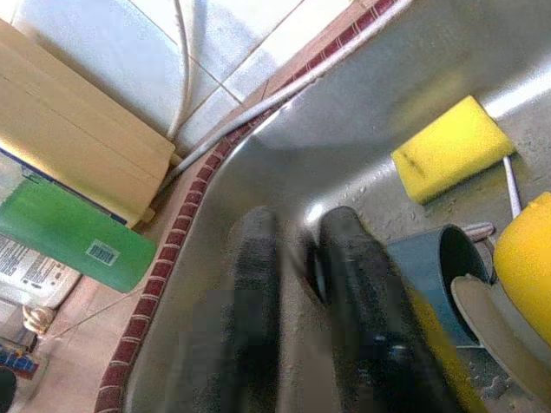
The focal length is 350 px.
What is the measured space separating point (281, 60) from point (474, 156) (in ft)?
0.78

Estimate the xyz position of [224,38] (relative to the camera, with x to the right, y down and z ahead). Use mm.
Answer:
(-60, -197, 407)

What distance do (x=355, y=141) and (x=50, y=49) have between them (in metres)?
0.41

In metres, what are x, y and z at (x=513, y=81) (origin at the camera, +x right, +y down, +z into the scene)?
(0.206, -0.108, 0.299)

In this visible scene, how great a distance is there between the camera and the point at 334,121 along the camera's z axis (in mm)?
361

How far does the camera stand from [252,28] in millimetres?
393

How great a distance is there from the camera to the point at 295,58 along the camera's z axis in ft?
1.30

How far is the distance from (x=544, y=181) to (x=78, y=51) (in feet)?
1.73

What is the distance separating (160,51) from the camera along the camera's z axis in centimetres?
42.9

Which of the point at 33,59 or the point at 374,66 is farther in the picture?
the point at 33,59

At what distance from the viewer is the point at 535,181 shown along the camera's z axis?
0.886ft

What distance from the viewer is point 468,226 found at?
291 millimetres

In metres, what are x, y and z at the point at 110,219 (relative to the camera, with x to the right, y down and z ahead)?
(-0.162, 0.013, 0.343)

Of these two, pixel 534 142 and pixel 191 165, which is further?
pixel 191 165

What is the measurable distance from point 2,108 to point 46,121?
3.8 centimetres

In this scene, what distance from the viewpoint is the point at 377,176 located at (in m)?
0.39

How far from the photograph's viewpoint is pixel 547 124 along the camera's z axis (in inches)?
11.17

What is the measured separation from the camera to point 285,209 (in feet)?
1.41

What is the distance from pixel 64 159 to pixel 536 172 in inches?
17.42

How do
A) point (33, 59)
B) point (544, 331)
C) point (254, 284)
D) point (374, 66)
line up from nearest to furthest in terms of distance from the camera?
1. point (254, 284)
2. point (544, 331)
3. point (374, 66)
4. point (33, 59)

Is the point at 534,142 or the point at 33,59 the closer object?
the point at 534,142

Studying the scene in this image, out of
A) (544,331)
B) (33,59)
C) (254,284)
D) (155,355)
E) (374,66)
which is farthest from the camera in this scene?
(33,59)

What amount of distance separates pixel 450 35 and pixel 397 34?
1.65 inches
